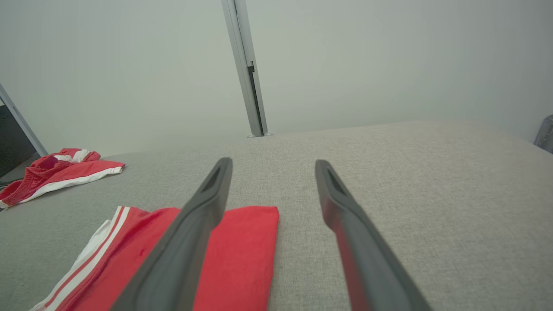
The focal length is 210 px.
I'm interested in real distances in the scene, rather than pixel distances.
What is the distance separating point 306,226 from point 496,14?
0.785m

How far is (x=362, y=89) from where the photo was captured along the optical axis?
2.247ft

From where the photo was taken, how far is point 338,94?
70.3 centimetres

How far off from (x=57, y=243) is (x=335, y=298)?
1.235ft

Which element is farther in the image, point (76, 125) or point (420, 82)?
point (76, 125)

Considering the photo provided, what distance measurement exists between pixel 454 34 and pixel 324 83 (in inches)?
15.07

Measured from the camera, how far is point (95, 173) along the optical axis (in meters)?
0.436

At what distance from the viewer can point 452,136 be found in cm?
37.6

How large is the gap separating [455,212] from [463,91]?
620mm

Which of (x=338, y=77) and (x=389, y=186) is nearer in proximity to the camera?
(x=389, y=186)

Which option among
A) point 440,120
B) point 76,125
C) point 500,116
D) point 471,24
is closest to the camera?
point 440,120

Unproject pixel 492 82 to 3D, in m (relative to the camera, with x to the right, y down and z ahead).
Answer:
(0.667, -0.216, 0.614)

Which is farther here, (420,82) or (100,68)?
(100,68)

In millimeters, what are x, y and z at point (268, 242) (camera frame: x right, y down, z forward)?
(-6, 93, 220)

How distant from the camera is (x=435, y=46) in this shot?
0.597 metres

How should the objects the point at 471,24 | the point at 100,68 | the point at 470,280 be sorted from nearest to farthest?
1. the point at 470,280
2. the point at 471,24
3. the point at 100,68

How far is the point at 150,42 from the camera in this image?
2.226 feet

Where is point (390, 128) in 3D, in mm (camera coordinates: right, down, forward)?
(248, -52, 449)

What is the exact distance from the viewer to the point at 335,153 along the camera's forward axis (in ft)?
1.212

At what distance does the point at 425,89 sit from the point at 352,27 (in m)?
0.305

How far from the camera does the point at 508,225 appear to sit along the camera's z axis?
0.209 m

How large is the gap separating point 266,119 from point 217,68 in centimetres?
23.9

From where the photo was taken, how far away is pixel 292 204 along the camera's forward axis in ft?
0.907
